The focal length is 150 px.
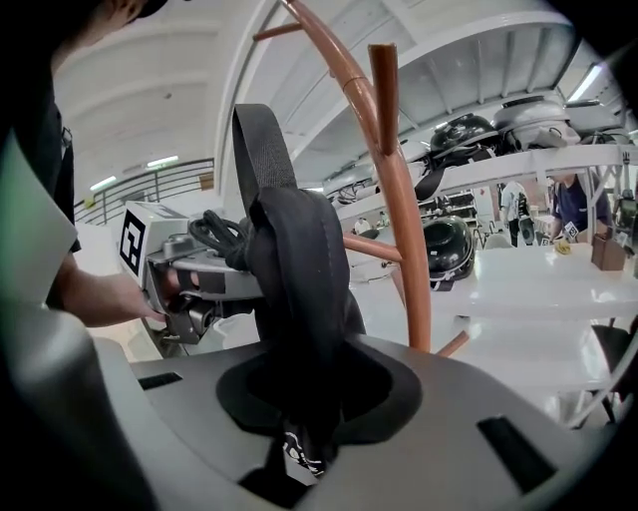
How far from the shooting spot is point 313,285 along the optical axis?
0.269ft

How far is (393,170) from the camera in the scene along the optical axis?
13.2 centimetres

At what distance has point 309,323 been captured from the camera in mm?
83

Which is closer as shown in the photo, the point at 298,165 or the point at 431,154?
the point at 431,154

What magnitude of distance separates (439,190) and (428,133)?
0.86 m

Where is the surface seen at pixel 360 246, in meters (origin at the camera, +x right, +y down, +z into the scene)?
(0.046, -0.013, 0.166)

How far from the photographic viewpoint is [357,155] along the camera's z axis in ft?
3.71

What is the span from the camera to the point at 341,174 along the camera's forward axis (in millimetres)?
846

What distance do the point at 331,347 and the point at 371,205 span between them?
59.8cm

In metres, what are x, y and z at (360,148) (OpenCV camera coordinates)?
(0.313, -0.845, 0.992)

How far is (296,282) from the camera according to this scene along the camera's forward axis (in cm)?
8.0

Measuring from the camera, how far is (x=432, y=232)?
640mm

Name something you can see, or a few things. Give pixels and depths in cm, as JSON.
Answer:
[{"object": "pole", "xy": [407, 221], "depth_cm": 14.1}, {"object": "wide black strap", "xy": [295, 268], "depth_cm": 7.9}]

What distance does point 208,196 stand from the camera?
342.4cm

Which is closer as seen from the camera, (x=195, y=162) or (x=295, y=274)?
(x=295, y=274)

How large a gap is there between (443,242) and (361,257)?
42.8 cm

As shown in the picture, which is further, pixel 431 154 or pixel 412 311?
pixel 431 154

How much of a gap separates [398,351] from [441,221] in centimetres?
87.0
